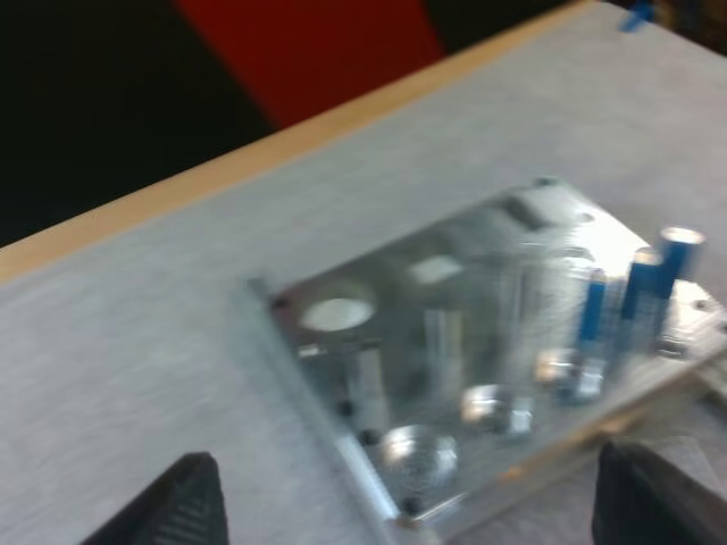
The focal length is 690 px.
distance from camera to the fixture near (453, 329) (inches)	15.7
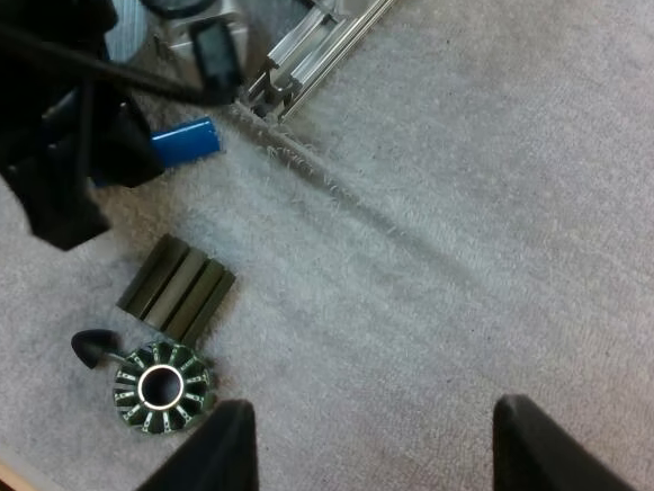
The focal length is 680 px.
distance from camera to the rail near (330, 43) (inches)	14.1
